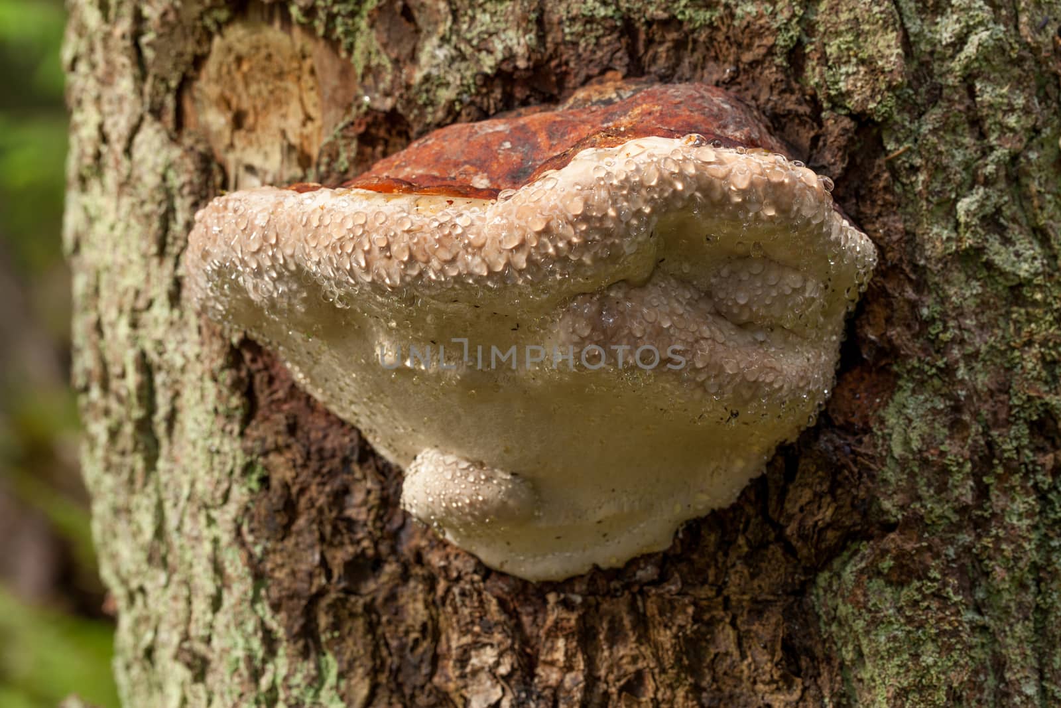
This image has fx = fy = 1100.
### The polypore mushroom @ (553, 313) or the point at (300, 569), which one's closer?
the polypore mushroom @ (553, 313)

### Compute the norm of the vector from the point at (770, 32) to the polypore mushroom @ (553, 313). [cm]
10.0 centimeters

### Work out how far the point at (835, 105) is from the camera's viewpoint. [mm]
273 millimeters

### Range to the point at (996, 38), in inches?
10.7 inches

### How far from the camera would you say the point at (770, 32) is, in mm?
275 millimeters

